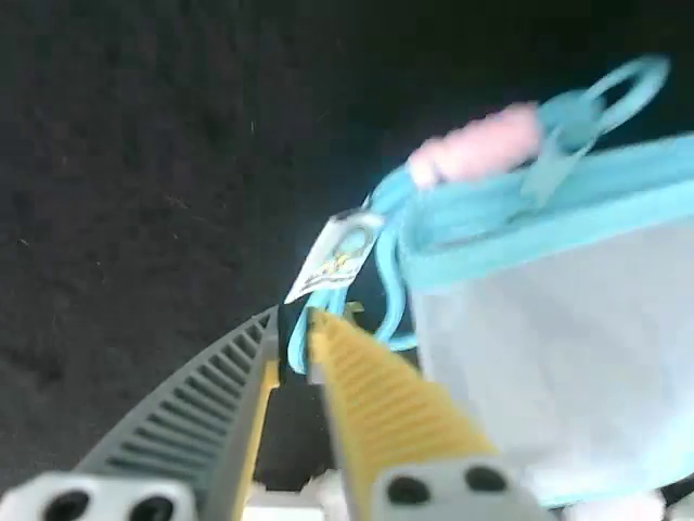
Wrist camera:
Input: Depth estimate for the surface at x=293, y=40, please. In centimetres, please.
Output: 14.2 cm, roughly.
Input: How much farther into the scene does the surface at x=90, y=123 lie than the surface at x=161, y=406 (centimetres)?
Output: I'd say 6.0 cm.
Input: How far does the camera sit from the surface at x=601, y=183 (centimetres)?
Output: Maybe 19.7 cm.
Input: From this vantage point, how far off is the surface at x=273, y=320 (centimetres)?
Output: Maybe 12.8 cm.
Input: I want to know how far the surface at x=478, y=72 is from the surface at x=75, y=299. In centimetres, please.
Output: Roughly 16.7 cm in a straight line.
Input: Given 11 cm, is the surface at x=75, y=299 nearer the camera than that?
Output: no
